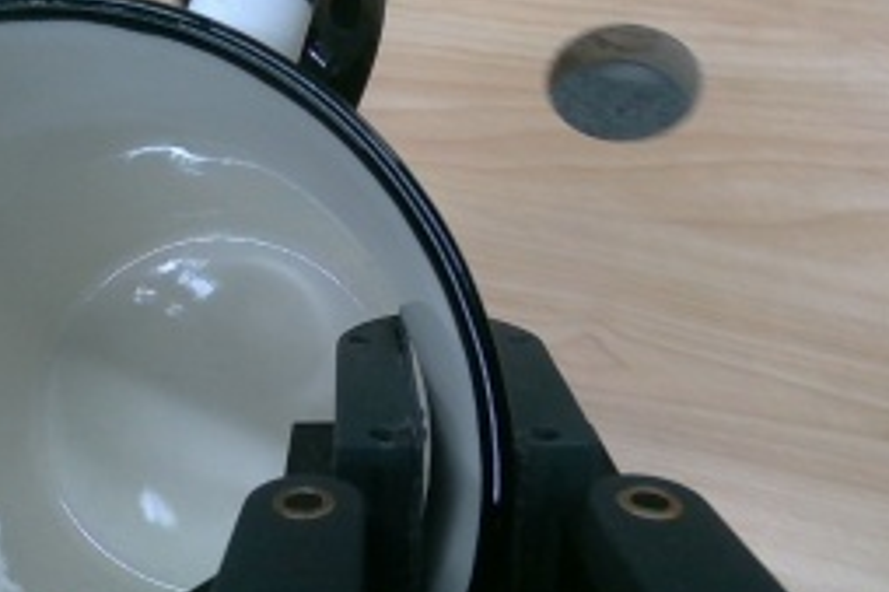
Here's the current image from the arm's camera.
Query: Would pushing the mug to the left, as seen from the camera, move it toward the round grommet?
Result: no
Query: Going sideways from the right border of the picture to the mug, would the path cross the round grommet's horizontal position?
Result: yes
Query: In OpenGL-style texture coordinates with v = 0 at the bottom of the image, which has the greater v, the mug or the round grommet?
Result: the round grommet
Query: Would a camera move just long enough to touch the mug be too short to touch the round grommet?
Result: yes
